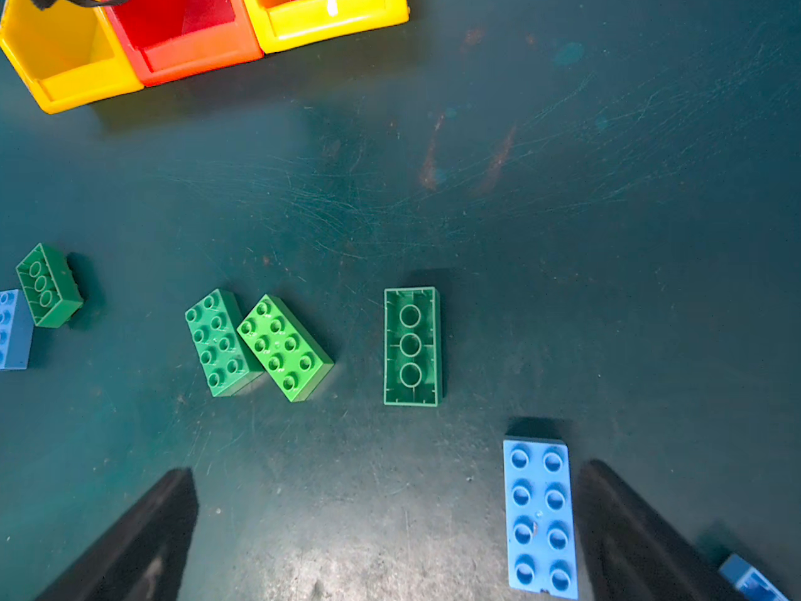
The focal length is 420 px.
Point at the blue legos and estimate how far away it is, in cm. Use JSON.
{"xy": [4, 330], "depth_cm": 36.3}
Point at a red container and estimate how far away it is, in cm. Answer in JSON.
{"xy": [189, 49], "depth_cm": 34.4}
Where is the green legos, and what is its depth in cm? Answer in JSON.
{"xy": [220, 344], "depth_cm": 29.0}
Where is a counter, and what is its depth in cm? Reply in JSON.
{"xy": [613, 161], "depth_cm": 26.2}
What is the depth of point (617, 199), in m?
0.26
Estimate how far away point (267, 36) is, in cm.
32.5
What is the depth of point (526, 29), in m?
0.30
